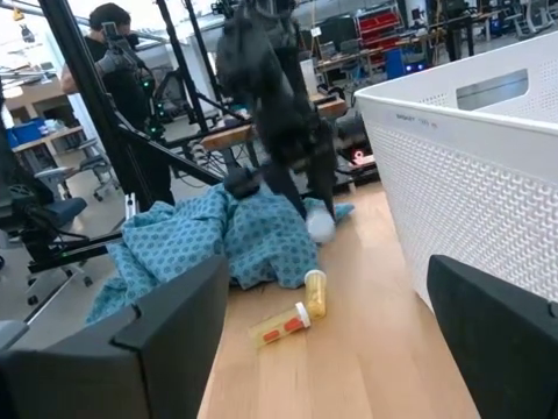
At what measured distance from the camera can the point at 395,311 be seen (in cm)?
38.0

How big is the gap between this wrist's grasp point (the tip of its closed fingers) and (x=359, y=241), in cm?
43.8

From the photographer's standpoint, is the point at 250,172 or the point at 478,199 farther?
the point at 250,172

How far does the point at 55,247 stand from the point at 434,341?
79.4cm

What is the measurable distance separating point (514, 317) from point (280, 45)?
0.409 metres

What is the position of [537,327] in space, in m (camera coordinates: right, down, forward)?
(0.045, 0.021, 0.063)

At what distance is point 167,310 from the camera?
72 mm

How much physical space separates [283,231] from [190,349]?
420 mm

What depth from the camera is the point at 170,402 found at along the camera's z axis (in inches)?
2.78

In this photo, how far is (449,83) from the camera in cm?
35.8

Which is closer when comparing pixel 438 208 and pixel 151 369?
pixel 151 369

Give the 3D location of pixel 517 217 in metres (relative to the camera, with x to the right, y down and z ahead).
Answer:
(0.106, 0.003, 0.162)

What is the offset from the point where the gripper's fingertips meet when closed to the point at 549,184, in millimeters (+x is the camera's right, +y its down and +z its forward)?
(85, -27, 26)

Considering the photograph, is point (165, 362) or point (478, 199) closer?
point (165, 362)

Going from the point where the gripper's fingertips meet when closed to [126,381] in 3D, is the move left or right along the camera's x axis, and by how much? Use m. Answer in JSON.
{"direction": "left", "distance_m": 0.038}

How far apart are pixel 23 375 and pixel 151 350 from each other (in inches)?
1.02

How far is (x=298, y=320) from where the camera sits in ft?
1.309

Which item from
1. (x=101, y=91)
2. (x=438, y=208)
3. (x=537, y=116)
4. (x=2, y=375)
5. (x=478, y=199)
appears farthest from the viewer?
(x=101, y=91)

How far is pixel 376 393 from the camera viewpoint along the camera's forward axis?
293 millimetres

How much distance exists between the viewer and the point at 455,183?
0.675ft

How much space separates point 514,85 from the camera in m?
0.367

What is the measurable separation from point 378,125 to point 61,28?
62.7cm

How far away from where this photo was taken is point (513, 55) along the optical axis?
14.08 inches

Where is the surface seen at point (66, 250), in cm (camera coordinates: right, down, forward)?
(-44.9, 8.8, 82.2)

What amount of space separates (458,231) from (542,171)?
0.316 feet

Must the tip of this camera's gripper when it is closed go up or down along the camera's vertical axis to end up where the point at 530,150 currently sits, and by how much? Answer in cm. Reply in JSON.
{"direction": "up", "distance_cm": 4.0}

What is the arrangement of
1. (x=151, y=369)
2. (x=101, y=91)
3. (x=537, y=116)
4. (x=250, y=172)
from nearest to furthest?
(x=151, y=369) → (x=537, y=116) → (x=250, y=172) → (x=101, y=91)
